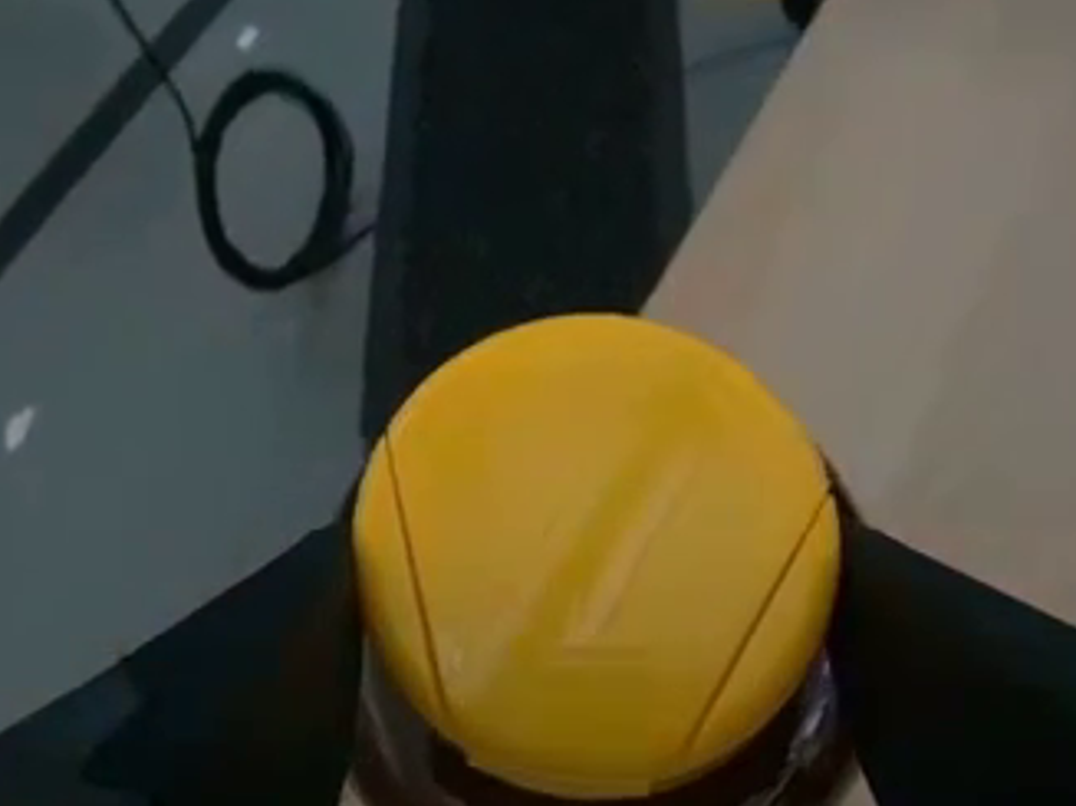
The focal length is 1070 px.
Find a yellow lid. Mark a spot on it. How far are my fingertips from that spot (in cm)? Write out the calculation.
Where the fingertips would meet: pixel (598, 580), depth ≈ 11.0 cm
Yellow lid: pixel (597, 528), depth ≈ 9.3 cm
Forward = object depth − fingertip depth = 9.3 − 11.0 = -1.7 cm
Right of the fingertips ≈ -0.2 cm
Down from the fingertips ≈ -0.7 cm
Total distance = √(forward² + right² + down²) = √((-1.7)² + (-0.2)² + (-0.7)²) = 1.8 cm
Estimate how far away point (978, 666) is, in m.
0.076
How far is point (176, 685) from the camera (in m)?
0.072
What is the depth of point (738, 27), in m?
1.393
